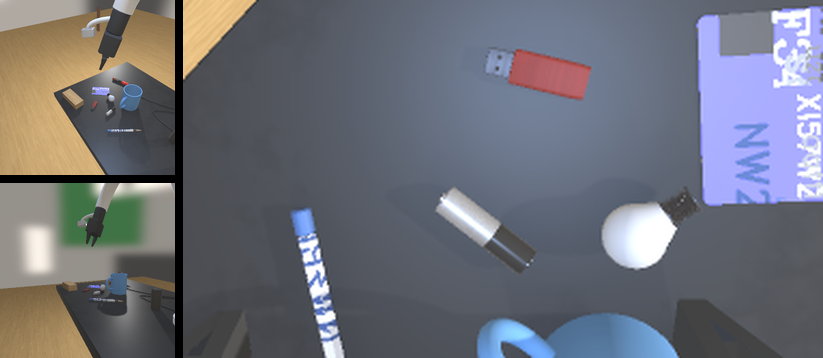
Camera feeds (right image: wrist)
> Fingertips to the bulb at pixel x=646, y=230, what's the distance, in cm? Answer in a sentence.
Measured at the fingertips, my distance to the bulb at pixel x=646, y=230 is 20.7 cm.
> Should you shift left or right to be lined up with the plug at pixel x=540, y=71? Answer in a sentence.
Relative to the gripper, the plug at pixel x=540, y=71 is on the right.
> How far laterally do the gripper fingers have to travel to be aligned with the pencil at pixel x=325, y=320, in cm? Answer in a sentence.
To line the gripper up with the pencil at pixel x=325, y=320, it needs to move 6.4 cm left.
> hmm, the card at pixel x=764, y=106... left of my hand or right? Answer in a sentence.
Relative to the gripper, the card at pixel x=764, y=106 is on the right.
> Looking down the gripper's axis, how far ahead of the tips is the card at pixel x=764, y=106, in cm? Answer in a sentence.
Looking down the gripper's axis, the fingertips are behind the card at pixel x=764, y=106 by 19.6 cm.
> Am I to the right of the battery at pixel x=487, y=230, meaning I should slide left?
No
